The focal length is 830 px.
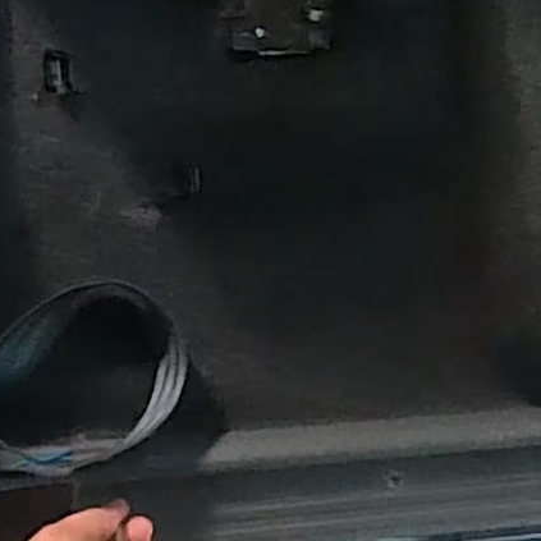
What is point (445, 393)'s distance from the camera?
55.9 cm

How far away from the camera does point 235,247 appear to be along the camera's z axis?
0.58 m

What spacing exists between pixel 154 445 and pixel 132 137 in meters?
0.21

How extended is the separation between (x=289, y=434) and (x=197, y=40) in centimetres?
28.0

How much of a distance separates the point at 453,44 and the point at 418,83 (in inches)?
1.33

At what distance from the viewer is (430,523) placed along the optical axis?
600 millimetres

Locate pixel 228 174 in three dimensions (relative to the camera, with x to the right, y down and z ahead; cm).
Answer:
(-3.0, -6.7, 58.2)

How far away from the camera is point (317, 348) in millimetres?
571

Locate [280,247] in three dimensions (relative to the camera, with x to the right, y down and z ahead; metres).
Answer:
(0.007, -0.016, 0.584)

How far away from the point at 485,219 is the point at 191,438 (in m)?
0.24

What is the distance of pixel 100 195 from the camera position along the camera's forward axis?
21.96 inches

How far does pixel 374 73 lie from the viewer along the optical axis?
585 mm

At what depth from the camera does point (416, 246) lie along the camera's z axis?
0.57 meters

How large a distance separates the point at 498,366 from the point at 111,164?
0.29 m

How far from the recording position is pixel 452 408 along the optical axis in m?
0.56

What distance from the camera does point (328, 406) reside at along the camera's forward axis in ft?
1.83

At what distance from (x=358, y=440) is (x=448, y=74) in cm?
25.4

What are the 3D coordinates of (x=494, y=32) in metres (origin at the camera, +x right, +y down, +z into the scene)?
(0.145, -0.155, 0.548)
